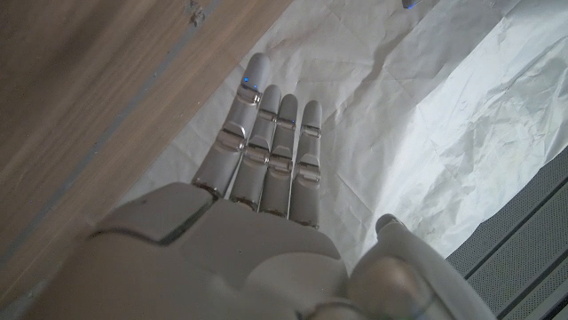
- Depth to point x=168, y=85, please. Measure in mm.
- It's about 275 mm away.
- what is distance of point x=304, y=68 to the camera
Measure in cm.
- Roughly 47 cm from the viewpoint.
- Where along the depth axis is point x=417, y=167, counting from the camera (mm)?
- Roughly 533 mm.
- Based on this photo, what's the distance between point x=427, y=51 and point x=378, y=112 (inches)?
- That's roughly 6 in.
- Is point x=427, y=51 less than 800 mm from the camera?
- Yep.
